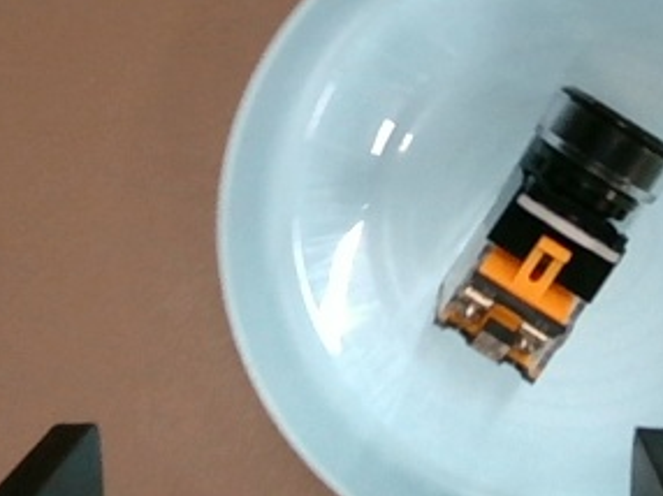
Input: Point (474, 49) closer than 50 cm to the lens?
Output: Yes.
